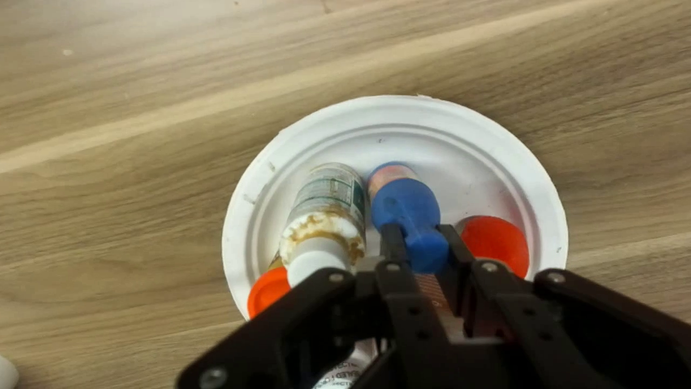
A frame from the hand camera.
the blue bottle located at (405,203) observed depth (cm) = 17
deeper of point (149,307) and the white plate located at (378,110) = point (149,307)
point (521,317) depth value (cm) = 10
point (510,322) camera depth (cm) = 9
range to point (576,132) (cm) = 24
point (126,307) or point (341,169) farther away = point (126,307)
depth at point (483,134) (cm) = 22
